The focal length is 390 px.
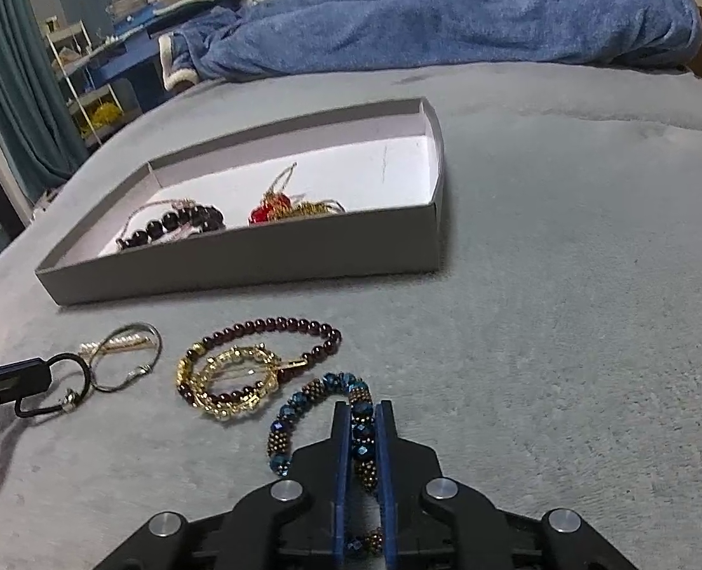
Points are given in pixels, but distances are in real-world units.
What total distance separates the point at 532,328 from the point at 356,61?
872 millimetres

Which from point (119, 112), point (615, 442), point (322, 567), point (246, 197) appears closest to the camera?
point (322, 567)

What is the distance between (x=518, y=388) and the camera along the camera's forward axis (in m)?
0.12

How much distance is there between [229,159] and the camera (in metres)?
0.36

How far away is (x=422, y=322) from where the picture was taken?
161 millimetres

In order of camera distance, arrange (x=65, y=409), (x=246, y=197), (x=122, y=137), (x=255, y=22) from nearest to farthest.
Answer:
(x=65, y=409) < (x=246, y=197) < (x=122, y=137) < (x=255, y=22)

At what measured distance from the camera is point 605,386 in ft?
0.38

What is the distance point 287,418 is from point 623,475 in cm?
11.9

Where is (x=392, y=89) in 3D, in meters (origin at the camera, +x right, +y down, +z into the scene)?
(0.058, -0.284, 0.513)

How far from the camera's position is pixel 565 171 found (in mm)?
241

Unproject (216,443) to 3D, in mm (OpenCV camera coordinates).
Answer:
(-52, 59, 134)

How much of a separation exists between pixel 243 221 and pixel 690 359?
0.892 feet

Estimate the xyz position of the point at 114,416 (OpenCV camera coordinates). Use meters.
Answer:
(-0.114, 0.060, 0.154)

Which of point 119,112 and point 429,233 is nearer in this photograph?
point 429,233

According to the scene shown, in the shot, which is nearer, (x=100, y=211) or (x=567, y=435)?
(x=567, y=435)

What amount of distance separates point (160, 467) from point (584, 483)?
0.499 feet

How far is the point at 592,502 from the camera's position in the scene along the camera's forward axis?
8.6 cm

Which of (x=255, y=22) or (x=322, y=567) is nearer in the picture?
(x=322, y=567)

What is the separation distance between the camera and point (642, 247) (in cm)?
16.6

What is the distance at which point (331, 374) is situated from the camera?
144 millimetres

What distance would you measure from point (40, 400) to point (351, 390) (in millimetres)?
195

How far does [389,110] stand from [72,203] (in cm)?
49.6

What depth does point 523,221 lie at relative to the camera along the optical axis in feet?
0.67
